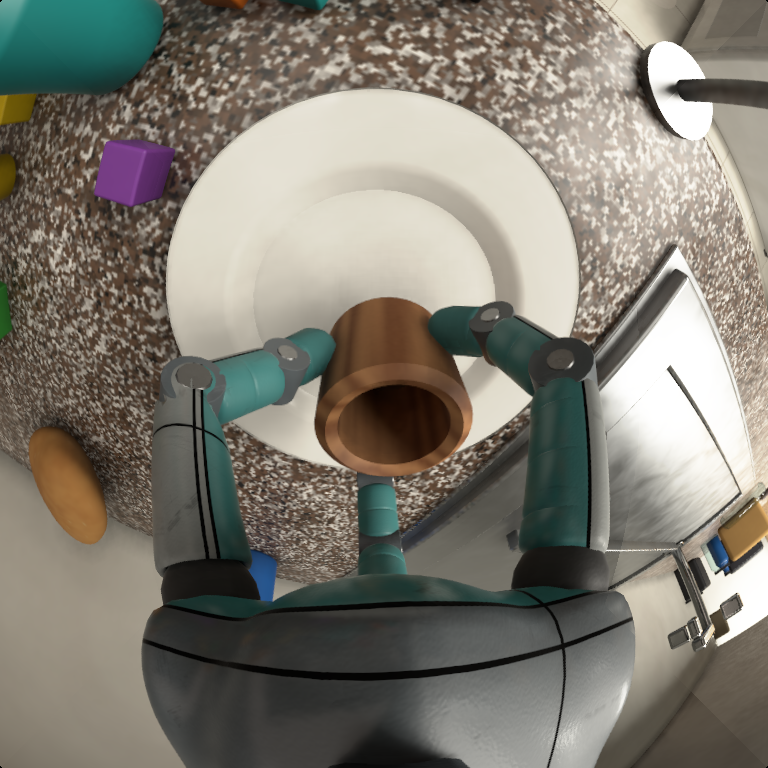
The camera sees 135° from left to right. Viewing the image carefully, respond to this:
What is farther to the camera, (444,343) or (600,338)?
(600,338)

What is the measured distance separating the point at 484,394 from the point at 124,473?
379mm

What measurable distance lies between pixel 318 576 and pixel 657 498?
0.56 m

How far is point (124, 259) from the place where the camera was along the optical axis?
0.15 meters

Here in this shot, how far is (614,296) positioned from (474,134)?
0.14 m

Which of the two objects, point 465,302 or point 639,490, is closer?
point 465,302

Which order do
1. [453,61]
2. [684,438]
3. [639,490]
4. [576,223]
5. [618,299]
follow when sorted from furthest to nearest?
[639,490] > [684,438] > [618,299] > [576,223] > [453,61]

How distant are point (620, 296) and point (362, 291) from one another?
176mm

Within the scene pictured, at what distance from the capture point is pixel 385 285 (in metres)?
0.17

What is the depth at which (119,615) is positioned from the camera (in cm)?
26.3

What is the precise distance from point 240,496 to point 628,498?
49.6 centimetres

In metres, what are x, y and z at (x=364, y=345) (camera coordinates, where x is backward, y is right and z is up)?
(-0.107, -0.006, 0.013)

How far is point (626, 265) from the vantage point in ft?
0.54

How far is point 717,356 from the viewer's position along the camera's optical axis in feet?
0.62

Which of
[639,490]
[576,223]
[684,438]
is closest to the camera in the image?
[576,223]

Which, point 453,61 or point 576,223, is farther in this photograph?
point 576,223

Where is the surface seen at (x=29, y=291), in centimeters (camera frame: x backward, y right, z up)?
(-14.4, -28.9, 7.6)

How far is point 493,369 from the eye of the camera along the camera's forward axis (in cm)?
19.7

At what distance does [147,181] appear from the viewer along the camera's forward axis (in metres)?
0.11

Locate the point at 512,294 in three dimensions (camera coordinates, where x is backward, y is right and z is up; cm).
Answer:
(-16.8, 7.2, 5.0)

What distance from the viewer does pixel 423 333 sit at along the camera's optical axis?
0.378 feet

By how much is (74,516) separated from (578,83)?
0.55 meters

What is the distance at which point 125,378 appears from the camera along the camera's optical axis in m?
0.20
